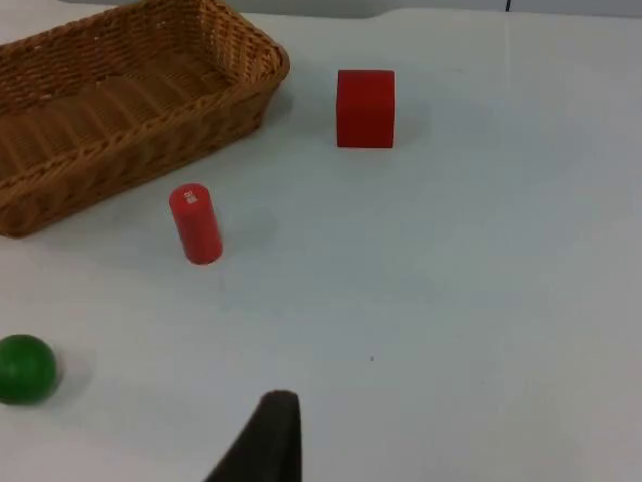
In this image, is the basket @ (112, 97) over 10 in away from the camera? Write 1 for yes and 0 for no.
1
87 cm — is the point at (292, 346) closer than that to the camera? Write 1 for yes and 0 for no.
1
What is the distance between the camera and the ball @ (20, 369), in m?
0.41
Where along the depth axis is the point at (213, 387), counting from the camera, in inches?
17
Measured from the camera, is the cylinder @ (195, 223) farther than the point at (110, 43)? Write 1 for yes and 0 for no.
0
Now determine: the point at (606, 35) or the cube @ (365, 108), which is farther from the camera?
point at (606, 35)
